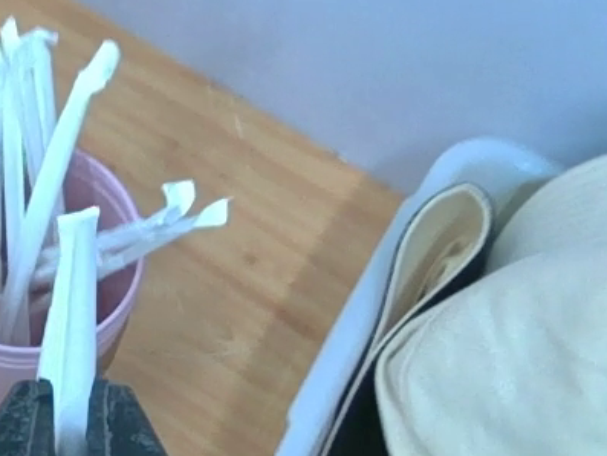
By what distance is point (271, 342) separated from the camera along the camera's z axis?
0.60 m

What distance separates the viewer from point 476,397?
0.43 meters

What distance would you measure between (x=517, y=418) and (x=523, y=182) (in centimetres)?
18.0

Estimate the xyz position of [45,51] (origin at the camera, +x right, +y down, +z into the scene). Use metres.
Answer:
(-0.108, -0.075, 0.406)

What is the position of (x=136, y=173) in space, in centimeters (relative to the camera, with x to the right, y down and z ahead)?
(-10.6, -3.5, 62.2)

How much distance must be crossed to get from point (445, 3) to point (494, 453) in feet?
0.77

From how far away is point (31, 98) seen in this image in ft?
1.35

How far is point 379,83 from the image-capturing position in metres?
0.60

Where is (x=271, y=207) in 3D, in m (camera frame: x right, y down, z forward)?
(-0.023, -0.013, 0.639)

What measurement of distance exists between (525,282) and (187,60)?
0.32 meters

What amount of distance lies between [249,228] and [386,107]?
0.352ft

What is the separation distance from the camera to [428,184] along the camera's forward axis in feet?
1.79

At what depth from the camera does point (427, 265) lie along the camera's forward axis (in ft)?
1.69

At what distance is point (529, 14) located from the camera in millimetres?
522

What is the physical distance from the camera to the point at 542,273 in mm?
420

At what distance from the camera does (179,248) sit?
60.7 centimetres

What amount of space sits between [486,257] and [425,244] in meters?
0.03
